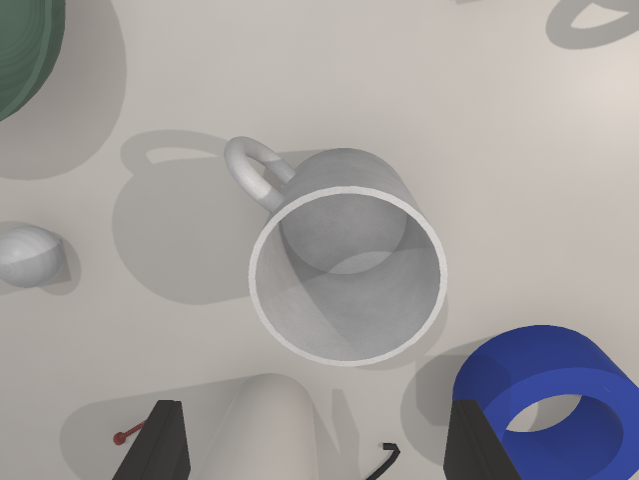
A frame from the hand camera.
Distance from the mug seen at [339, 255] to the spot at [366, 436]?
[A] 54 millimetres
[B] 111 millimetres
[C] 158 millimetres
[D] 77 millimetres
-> [C] 158 millimetres
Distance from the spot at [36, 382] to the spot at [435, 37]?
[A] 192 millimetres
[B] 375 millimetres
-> [B] 375 millimetres
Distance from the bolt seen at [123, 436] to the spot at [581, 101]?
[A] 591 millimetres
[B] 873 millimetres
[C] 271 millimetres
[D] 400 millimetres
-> [D] 400 millimetres
